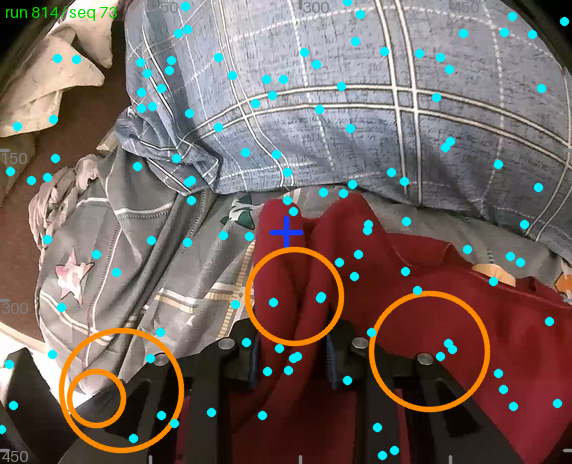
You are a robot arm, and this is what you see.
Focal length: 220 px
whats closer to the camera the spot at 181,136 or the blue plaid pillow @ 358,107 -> The blue plaid pillow @ 358,107.
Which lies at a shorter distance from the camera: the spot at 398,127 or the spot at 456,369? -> The spot at 456,369.
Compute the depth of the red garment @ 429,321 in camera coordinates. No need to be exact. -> Roughly 109mm.
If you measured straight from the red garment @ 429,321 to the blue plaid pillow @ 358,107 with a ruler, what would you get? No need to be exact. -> Roughly 160mm.
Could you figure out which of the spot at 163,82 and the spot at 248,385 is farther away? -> The spot at 163,82.
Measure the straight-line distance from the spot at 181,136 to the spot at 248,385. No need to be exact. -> Roughly 300mm.
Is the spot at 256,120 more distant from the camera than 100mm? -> Yes.
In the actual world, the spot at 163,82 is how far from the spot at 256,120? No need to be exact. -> Roughly 157mm.
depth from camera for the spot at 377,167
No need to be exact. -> Roughly 176mm.
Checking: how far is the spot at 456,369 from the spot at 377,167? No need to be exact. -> Roughly 168mm.
